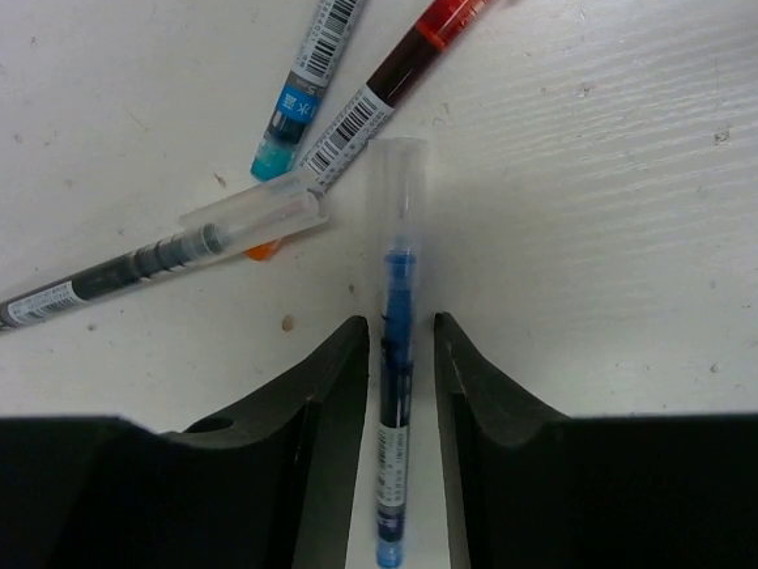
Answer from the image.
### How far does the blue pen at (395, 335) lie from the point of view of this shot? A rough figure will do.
About 0.15 m

